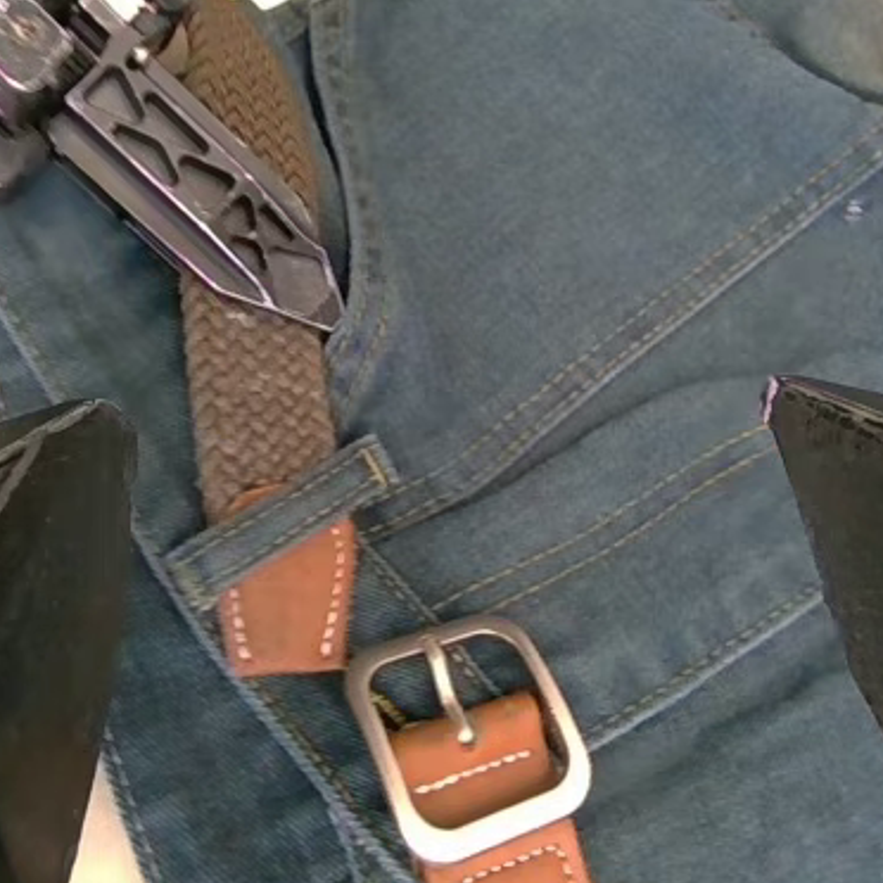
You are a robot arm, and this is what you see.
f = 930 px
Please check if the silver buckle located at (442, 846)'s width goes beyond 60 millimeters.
no
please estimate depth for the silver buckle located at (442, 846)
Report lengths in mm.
approx. 157 millimeters
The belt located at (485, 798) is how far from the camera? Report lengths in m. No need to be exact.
approx. 0.16 meters
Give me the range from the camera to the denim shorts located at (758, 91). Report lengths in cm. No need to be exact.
approx. 27 centimeters
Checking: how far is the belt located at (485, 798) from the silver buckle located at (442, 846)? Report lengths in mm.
approx. 12 millimeters
